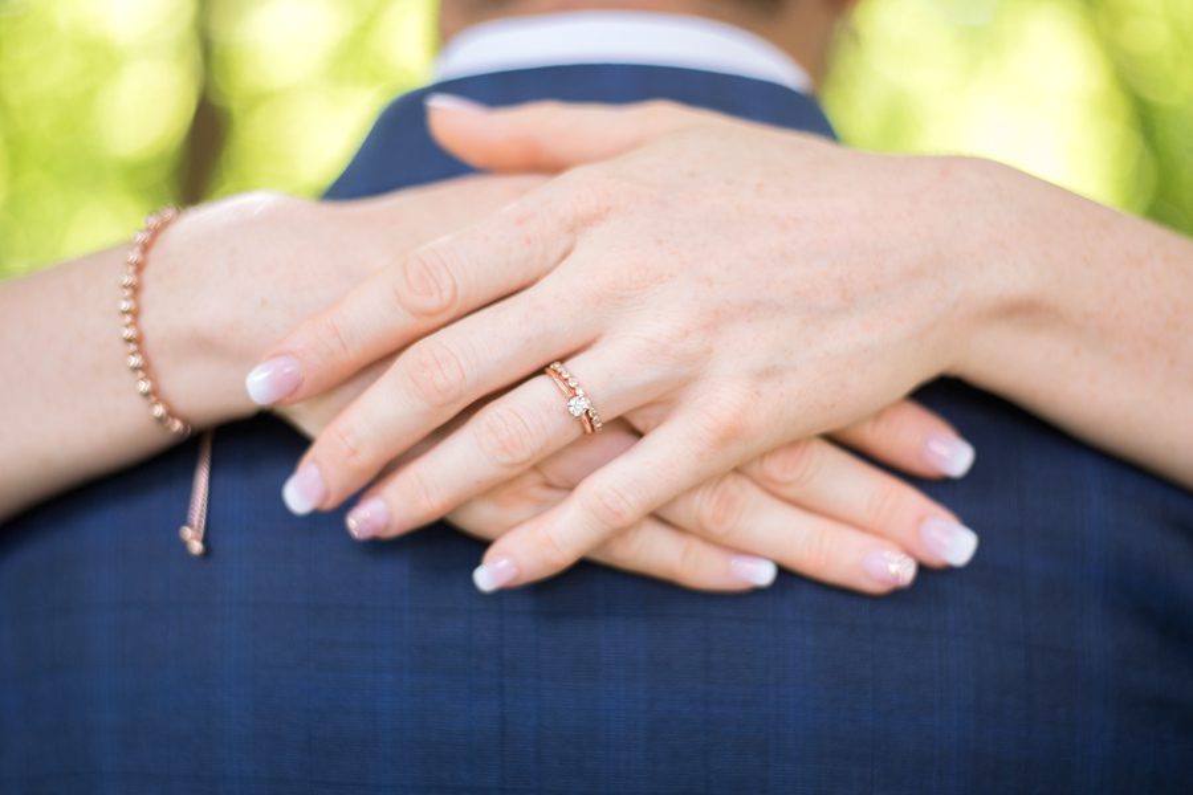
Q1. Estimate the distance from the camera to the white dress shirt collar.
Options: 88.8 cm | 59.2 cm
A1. 59.2 cm

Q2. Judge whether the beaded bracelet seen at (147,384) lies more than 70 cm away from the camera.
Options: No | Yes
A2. No

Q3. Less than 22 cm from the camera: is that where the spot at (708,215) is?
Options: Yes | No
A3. No

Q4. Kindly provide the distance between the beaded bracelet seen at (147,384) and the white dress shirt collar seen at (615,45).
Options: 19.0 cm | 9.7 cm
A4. 19.0 cm

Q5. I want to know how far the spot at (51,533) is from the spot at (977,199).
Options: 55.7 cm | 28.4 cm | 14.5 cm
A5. 28.4 cm

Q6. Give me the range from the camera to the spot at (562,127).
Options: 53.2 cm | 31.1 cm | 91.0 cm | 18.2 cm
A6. 53.2 cm

